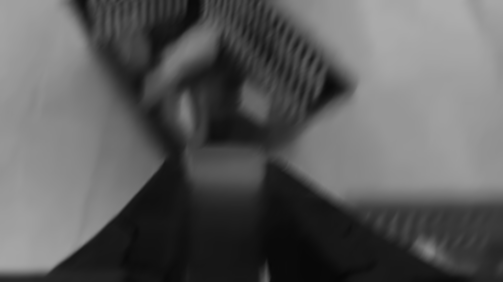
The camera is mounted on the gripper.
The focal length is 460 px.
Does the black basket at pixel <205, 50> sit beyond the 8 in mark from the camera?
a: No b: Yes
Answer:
b
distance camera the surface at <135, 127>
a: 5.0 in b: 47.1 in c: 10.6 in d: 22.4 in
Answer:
c
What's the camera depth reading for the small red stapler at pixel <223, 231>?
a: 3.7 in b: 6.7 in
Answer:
a
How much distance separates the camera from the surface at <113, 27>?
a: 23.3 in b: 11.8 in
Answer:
b
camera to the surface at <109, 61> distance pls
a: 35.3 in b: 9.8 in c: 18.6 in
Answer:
b
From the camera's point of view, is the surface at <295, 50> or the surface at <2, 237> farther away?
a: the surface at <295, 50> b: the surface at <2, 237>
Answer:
a
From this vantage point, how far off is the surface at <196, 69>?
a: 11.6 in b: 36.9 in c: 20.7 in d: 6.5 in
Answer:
a
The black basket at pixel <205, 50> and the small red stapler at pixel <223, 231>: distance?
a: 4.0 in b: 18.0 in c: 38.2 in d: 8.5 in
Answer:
d
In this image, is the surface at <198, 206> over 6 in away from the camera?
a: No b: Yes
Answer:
a
